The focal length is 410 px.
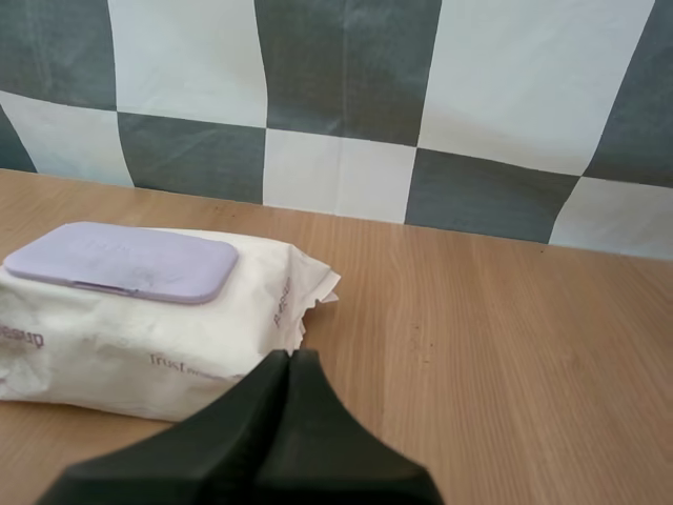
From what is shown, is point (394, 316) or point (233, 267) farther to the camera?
point (394, 316)

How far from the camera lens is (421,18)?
0.336m

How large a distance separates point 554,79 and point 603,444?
28.6cm

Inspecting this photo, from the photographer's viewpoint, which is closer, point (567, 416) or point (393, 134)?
point (567, 416)

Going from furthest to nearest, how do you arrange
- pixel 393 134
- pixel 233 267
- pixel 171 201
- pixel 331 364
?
pixel 171 201
pixel 393 134
pixel 331 364
pixel 233 267

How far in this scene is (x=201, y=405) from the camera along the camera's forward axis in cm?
21.3

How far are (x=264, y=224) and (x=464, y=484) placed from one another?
0.294 metres

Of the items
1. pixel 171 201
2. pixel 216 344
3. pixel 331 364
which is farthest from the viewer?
pixel 171 201

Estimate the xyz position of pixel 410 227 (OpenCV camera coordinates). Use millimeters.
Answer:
(78, -31, 443)

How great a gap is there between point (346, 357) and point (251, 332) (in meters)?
0.097

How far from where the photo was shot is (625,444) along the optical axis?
0.245m

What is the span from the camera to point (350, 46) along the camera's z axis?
0.359 meters

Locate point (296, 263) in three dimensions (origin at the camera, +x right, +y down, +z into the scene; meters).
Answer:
(-0.029, 0.005, 0.275)

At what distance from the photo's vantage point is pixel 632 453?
240 millimetres

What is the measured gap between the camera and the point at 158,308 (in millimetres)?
206

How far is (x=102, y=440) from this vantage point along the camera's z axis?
0.222 meters

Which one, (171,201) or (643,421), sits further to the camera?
(171,201)

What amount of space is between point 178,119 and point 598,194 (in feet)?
1.418

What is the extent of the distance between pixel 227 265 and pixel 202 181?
0.804 ft

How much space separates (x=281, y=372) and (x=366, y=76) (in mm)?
337

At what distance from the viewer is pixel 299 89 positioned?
0.394 meters

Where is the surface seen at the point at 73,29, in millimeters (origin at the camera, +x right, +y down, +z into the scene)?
(-257, -219, 390)

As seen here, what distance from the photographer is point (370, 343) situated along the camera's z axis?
29.7 centimetres
